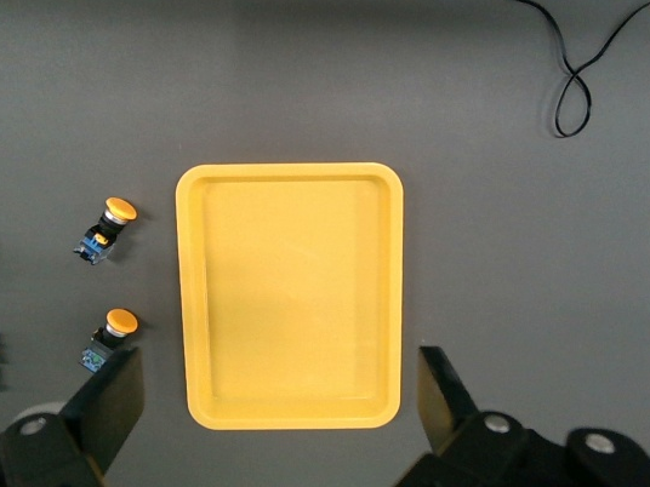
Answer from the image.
The breadth of the yellow tray located at <291, 253> is about 26 centimeters.
The yellow tray located at <291, 253> appears at a camera distance of 58 centimeters.
